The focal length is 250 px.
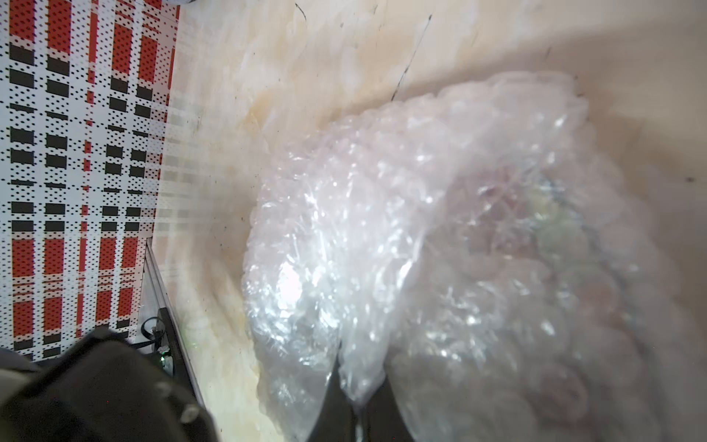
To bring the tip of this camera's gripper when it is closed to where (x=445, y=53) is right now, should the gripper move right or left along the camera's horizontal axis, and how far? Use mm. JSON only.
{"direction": "right", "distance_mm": 36}

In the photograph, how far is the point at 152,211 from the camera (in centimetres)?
53.4

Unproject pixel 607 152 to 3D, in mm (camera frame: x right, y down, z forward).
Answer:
(68, -16, 66)

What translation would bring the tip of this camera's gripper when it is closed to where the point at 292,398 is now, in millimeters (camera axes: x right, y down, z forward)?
(-25, 16, 3)

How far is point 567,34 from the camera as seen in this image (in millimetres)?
75

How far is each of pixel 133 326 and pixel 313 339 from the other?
28.26 inches

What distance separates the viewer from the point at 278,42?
0.196 meters

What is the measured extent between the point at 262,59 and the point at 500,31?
19.4cm

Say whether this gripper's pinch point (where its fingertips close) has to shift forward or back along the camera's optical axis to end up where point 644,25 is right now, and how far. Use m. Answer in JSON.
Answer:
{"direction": "back", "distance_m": 0.031}

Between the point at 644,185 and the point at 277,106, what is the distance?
200mm

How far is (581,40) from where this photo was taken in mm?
72

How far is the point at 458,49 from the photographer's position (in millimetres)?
97

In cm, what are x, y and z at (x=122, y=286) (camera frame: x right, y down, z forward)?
(-50.6, 13.8, 53.9)

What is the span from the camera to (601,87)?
6.8cm

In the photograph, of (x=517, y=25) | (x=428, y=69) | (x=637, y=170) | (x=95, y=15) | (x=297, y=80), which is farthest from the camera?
(x=95, y=15)

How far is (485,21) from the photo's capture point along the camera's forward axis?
9.0 centimetres

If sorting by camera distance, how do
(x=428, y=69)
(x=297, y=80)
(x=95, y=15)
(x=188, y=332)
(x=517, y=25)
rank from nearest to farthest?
(x=517, y=25)
(x=428, y=69)
(x=297, y=80)
(x=188, y=332)
(x=95, y=15)

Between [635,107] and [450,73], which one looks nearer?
[635,107]

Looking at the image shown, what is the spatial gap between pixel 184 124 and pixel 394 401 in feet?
1.464

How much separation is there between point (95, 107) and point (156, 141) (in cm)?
9.3

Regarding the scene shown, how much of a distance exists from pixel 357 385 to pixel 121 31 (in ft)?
2.081

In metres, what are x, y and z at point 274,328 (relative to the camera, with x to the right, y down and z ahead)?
(-0.034, 0.043, 0.104)

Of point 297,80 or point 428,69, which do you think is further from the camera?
point 297,80

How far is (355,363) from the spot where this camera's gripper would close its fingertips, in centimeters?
1.9

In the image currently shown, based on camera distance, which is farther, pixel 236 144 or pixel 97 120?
pixel 97 120

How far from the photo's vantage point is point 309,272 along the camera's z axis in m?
0.098

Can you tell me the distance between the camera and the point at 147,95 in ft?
1.551
